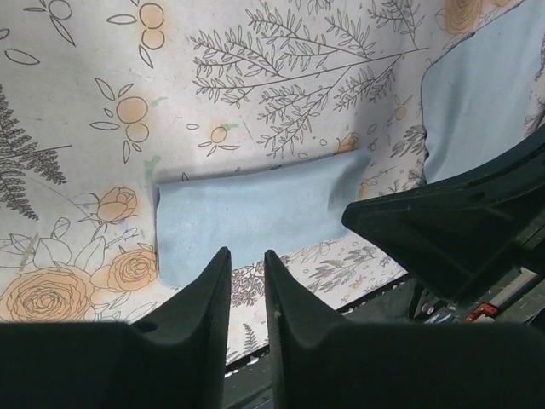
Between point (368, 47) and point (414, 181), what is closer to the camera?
point (368, 47)

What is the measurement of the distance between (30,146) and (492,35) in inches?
11.47

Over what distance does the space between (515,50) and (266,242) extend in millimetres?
241

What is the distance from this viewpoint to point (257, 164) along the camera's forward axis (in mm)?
198

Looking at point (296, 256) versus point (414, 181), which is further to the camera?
point (414, 181)

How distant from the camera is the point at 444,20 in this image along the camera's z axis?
228 mm

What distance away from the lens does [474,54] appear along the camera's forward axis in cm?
25.8

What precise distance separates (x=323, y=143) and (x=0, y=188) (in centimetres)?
16.1

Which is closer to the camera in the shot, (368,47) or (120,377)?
(120,377)

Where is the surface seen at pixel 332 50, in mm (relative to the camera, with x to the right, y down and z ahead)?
(31, -80, 191)

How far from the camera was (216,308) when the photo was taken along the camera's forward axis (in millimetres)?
87

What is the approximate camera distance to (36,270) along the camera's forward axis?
156mm

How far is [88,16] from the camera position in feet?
0.412

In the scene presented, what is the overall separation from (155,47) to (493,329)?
0.483ft

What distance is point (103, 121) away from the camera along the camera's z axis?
0.144m

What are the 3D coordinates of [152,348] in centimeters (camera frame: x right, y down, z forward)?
(-1.4, 1.6, 4.0)

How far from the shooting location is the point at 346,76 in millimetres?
204
